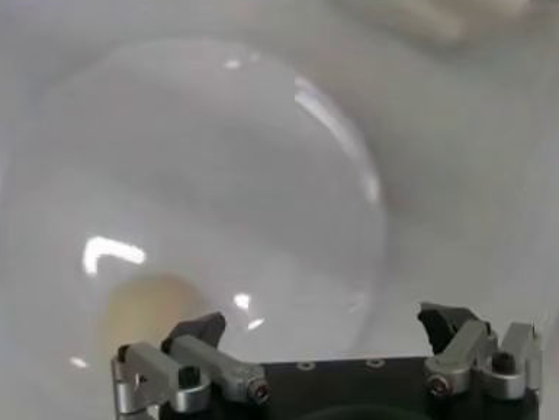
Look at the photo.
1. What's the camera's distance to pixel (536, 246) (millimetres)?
Close to 465 millimetres.
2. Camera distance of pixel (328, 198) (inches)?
Approximately 16.5 inches.
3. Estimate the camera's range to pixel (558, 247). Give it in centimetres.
The depth is 46.9 centimetres.
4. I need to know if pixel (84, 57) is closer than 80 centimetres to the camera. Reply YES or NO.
YES
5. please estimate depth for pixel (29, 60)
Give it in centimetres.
The depth is 38.5 centimetres.
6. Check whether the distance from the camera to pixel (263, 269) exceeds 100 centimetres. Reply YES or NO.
NO
